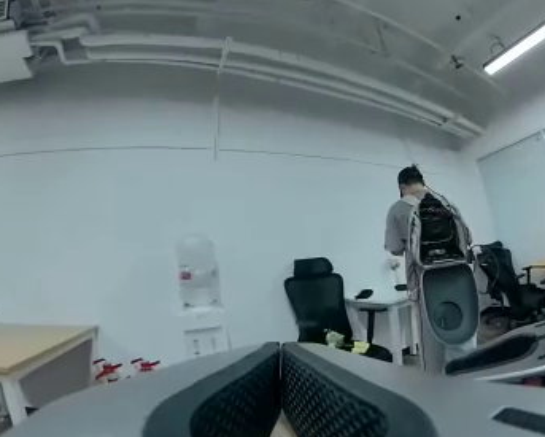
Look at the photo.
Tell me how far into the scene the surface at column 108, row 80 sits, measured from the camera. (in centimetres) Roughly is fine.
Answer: 184 centimetres or so.
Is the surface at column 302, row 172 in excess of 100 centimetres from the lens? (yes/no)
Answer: yes
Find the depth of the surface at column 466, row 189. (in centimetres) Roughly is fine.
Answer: Estimated at 313 centimetres.
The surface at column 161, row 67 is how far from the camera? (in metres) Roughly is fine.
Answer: Maybe 2.05 metres.
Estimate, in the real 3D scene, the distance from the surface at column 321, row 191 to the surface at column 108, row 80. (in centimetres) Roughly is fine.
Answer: Around 229 centimetres.
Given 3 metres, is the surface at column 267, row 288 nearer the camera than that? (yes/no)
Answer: yes
